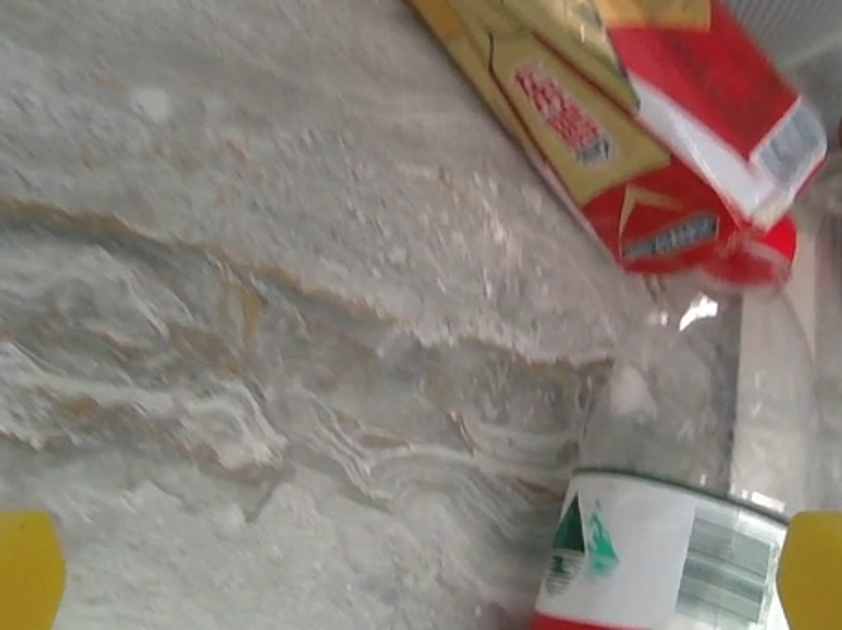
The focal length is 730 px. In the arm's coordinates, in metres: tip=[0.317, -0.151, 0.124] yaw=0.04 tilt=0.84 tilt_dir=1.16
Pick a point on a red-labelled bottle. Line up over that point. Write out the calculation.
Red-labelled bottle: at (651, 619)
Where the gripper would land: (239, 522)
Offset right in the image ≈ 0.088 m
Offset up in the image ≈ -0.022 m
Image right, in the arm's axes = (cos(yaw), sin(yaw)) = (cos(0.04), sin(0.04)) = (0.999, 0.040)
Image up, in the arm's axes = (-sin(yaw), cos(yaw)) = (-0.040, 0.999)
Move = offset right × image right + offset up × image up = 0.088 × (0.999, 0.040) + (-0.022) × (-0.040, 0.999) = (0.089, -0.018) m
Target = tip + move = (0.317, -0.151) + (0.089, -0.018) = (0.406, -0.169) m
Length of the move = √(0.089² + (-0.018)²) = 0.091 m
Lined up already (within 0.02 m)? 0.091 ≥ 0.02, so no
